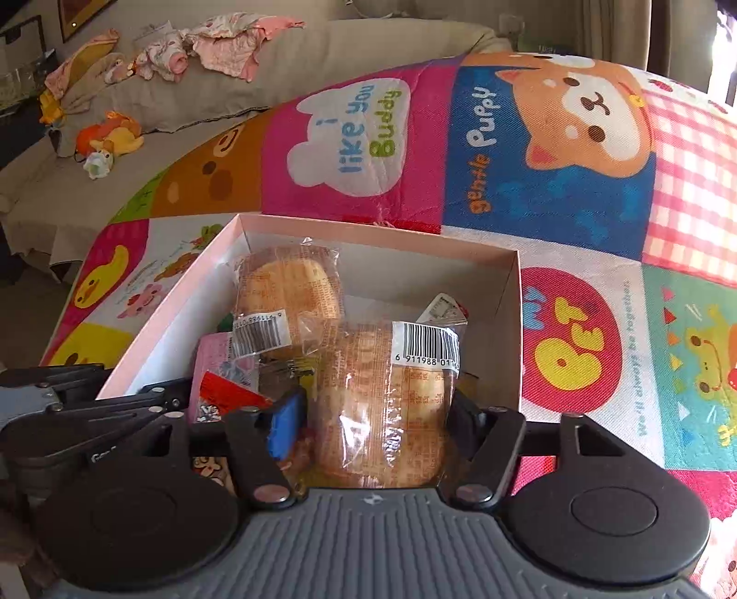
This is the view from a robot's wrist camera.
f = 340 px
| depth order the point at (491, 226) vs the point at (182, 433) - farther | the point at (491, 226) |
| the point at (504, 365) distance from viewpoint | 16.3 centimeters |
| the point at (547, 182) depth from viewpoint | 25.7 centimeters |
